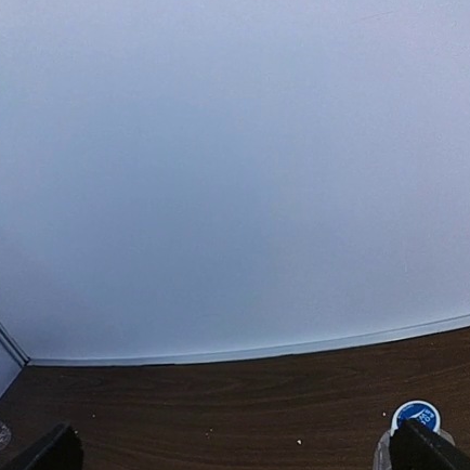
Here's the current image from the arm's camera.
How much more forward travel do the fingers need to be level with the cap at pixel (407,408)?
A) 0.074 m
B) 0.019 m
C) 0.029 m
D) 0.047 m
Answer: A) 0.074 m
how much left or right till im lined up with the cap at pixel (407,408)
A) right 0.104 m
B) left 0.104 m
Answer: A) right 0.104 m
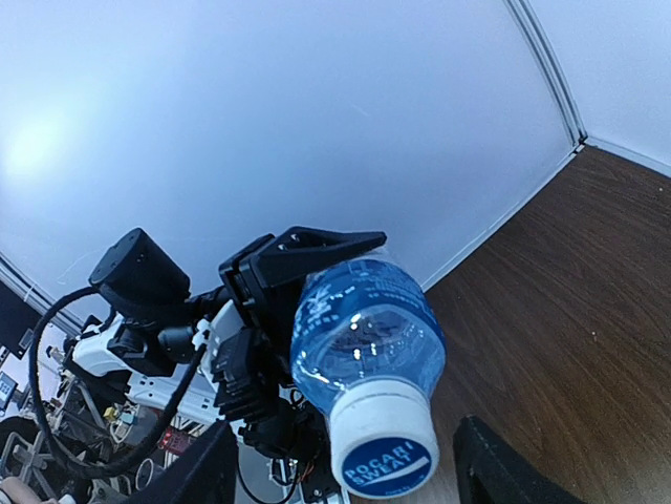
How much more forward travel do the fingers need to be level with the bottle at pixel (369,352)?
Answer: 0.029 m
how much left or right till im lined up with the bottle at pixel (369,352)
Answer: right 0.008 m
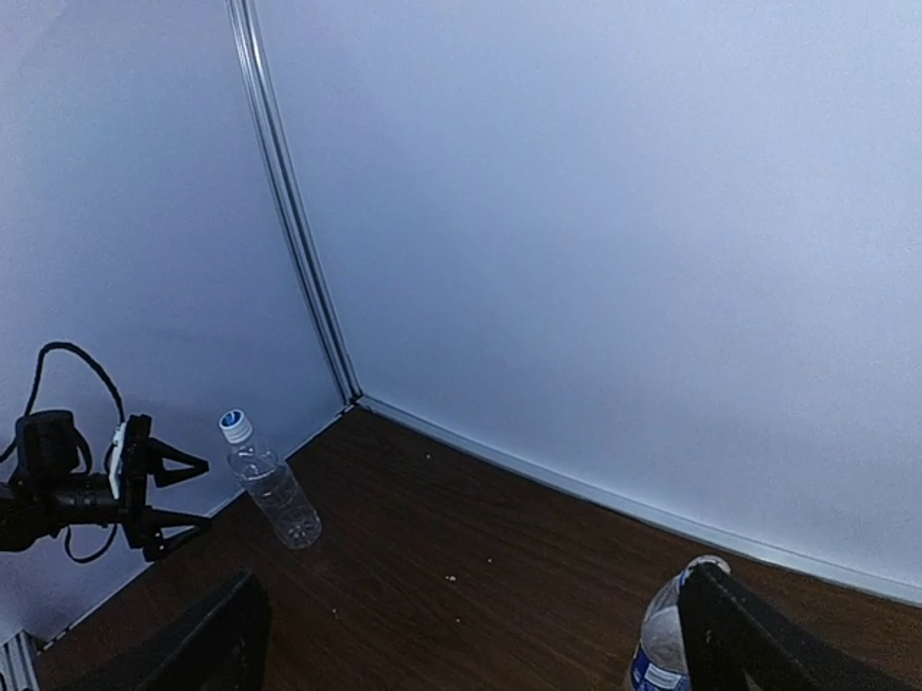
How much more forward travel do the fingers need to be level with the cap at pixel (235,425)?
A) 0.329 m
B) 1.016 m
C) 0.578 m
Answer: A) 0.329 m
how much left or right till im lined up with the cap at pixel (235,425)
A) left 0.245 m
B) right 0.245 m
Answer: A) left 0.245 m
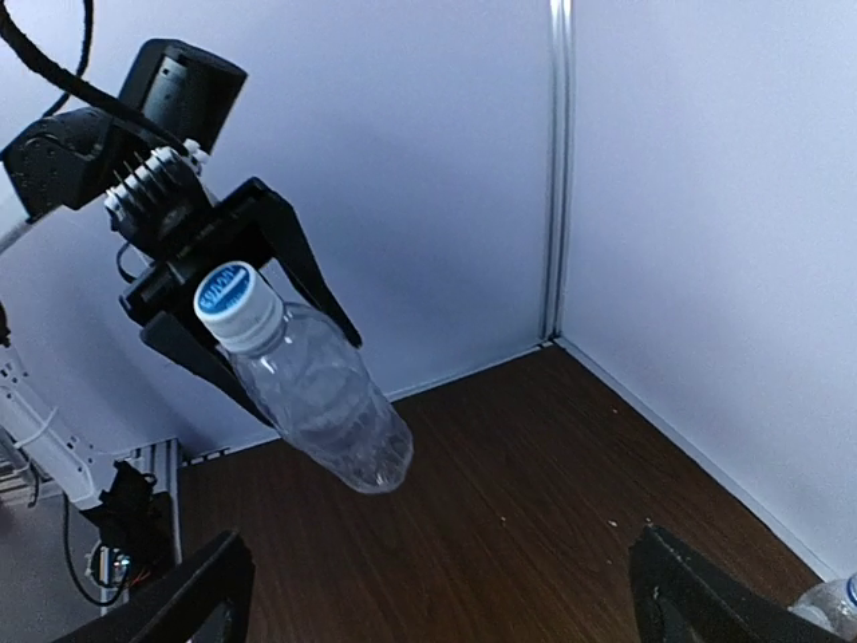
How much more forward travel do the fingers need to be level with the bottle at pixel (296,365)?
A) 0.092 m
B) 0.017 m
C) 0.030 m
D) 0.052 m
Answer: A) 0.092 m
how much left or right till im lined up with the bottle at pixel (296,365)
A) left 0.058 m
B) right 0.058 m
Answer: A) left 0.058 m
